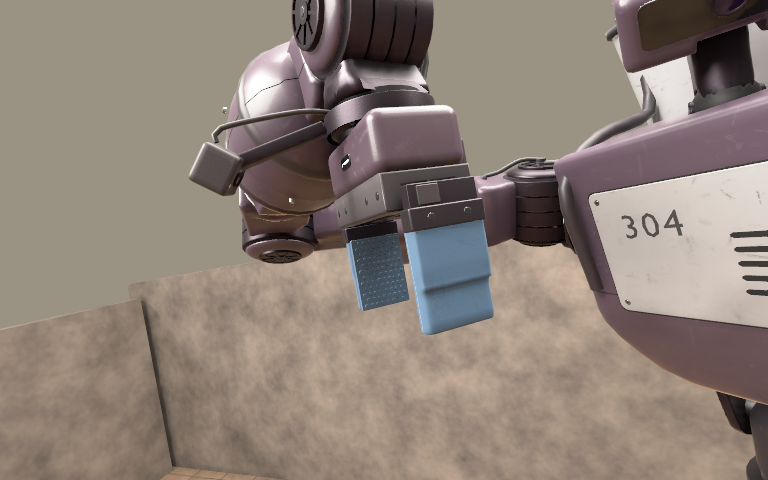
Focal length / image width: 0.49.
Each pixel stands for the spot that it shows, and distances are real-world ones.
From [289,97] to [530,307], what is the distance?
146.9 cm

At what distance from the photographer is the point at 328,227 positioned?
512 mm

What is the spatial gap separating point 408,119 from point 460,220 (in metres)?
0.06

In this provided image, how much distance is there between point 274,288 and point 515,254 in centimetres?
122.1

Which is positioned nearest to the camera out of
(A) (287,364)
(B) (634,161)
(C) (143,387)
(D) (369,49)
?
(D) (369,49)

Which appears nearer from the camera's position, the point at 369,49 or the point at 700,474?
the point at 369,49

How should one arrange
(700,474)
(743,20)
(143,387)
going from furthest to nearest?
(143,387) > (700,474) > (743,20)

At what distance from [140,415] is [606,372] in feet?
8.22

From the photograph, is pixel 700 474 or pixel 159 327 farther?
pixel 159 327

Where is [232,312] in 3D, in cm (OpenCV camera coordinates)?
(-84.7, 40.6, 217.2)

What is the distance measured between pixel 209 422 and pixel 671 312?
2.56 metres

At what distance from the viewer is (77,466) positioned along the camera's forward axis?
1998mm

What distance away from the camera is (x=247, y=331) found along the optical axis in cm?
214.0

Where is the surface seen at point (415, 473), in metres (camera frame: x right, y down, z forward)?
(0.146, 1.084, 1.802)

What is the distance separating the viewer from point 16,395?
5.997 ft

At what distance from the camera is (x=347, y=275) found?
1858 mm

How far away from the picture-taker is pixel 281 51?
0.29 meters

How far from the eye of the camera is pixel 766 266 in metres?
0.30

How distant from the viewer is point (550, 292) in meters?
1.50

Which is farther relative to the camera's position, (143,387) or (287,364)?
(143,387)

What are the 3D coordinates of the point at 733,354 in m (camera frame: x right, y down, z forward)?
(0.310, 0.102, 0.344)

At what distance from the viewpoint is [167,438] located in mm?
2485

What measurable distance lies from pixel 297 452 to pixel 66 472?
3.747 ft
